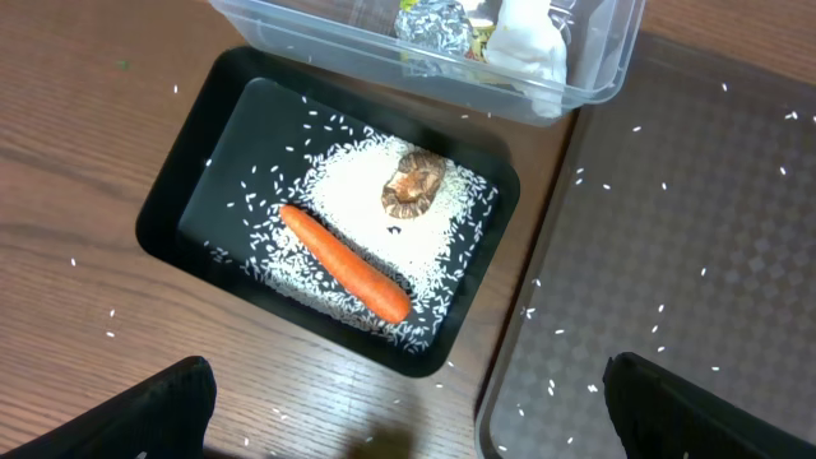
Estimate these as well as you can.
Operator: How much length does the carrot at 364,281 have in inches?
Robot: 5.4 inches
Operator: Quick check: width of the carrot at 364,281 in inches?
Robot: 1.0 inches
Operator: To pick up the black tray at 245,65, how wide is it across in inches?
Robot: 11.1 inches
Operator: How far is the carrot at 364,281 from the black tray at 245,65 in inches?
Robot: 8.5 inches
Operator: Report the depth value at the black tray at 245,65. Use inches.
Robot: 14.3 inches
